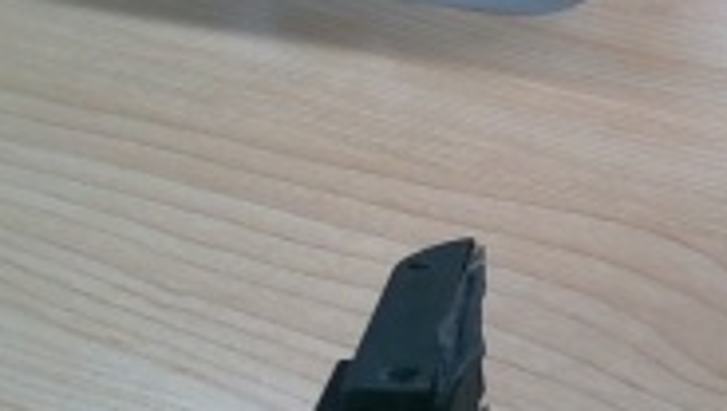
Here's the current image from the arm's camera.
<question>Which is at a greater distance from the camera, the point at [709, 84] or the point at [381, 345]?</question>
<answer>The point at [709, 84]</answer>
<question>Which is at a greater distance from the camera, the point at [523, 274] or the point at [578, 65]?</question>
<answer>The point at [578, 65]</answer>
<question>Which is at a greater distance from the camera, the point at [594, 33] or the point at [262, 231]?</question>
<answer>The point at [594, 33]</answer>
<question>Let me check the distance from the point at [578, 65] to the point at [594, 33].</question>
<answer>1.9 centimeters</answer>
<question>Taking 18 centimeters as the threshold, is the point at [160, 207] beyond it from the camera? Answer yes or no.</question>
<answer>Yes</answer>
<question>How much distance lies between the point at [523, 274] and the point at [381, 345], point to point?</question>
<answer>13.2 centimeters</answer>
<question>Could you tell me how far apart the point at [262, 231] and the point at [709, 84] really are?</question>
<answer>13.7 centimeters</answer>
